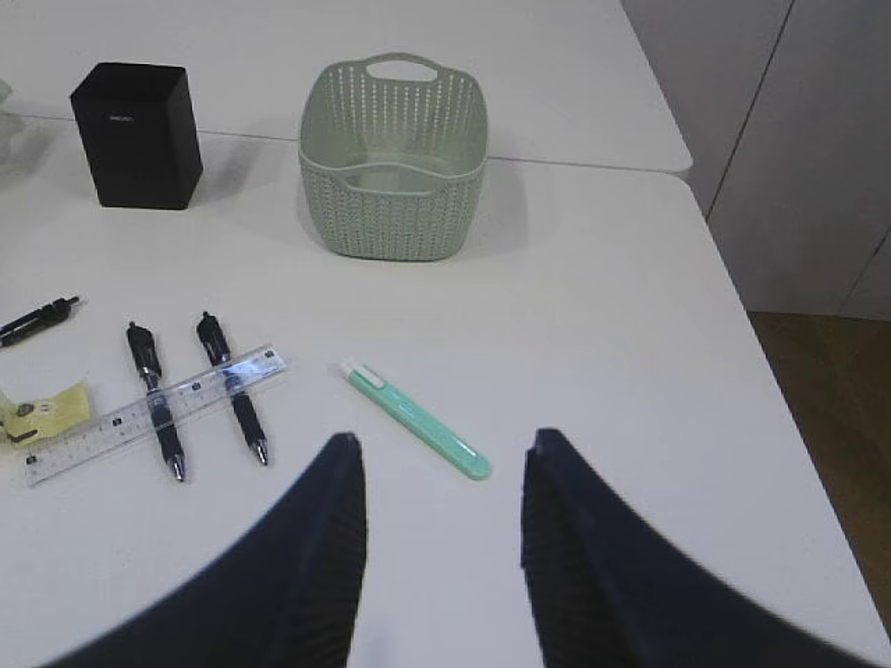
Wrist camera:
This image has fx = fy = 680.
How far forward, along the gripper's axis, is the mint-green pen at pixel x=364, y=379 from the tips of the jaws (meters)? Answer in JSON. Answer: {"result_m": 0.305}
Do I correct left or right to get aligned with the mint-green pen at pixel x=364, y=379? Answer in JSON. Answer: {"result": "left"}
